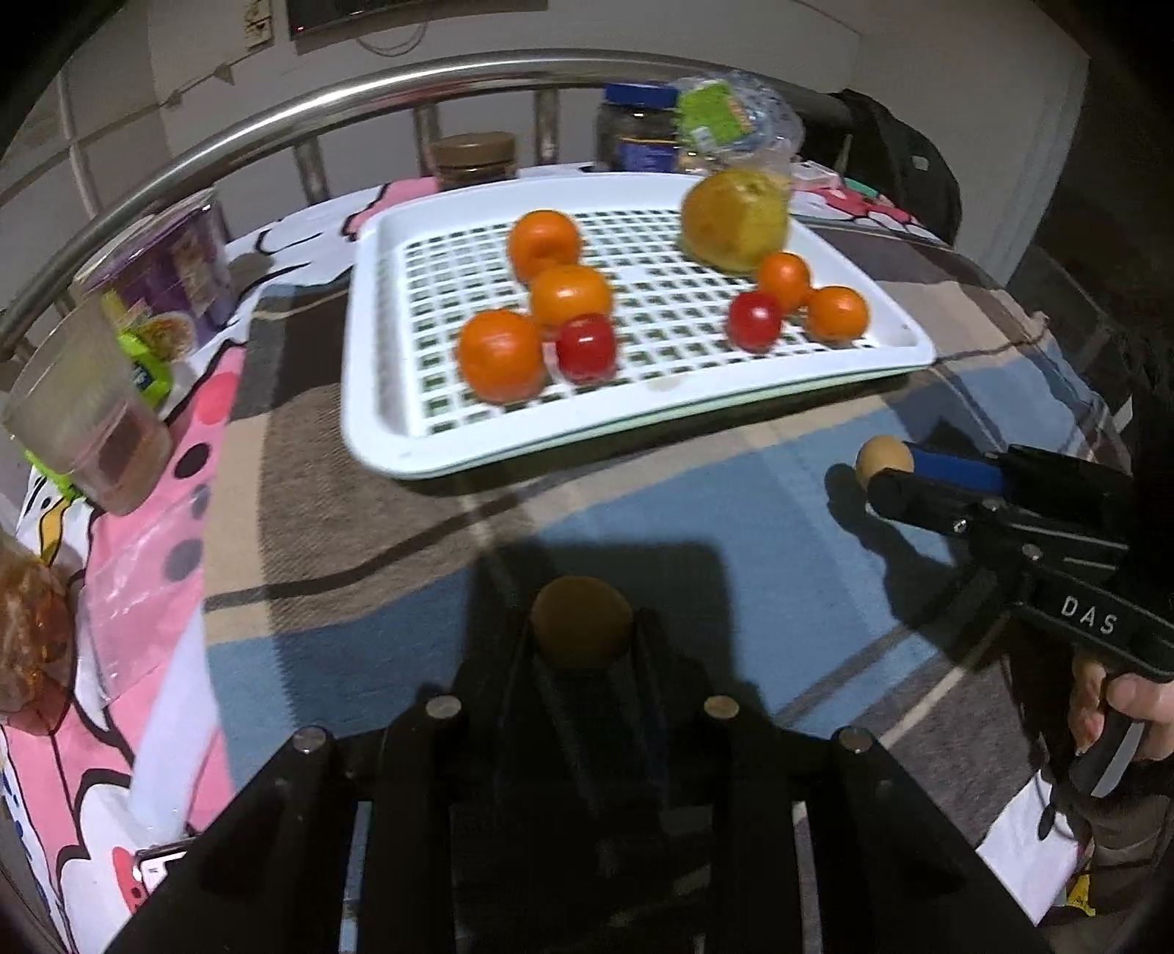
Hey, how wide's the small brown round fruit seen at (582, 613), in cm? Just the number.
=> 2.6
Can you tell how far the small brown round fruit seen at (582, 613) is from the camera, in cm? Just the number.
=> 10.9
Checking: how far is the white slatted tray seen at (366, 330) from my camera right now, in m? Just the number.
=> 0.176
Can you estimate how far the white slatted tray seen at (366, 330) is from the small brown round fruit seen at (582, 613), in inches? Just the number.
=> 6.2
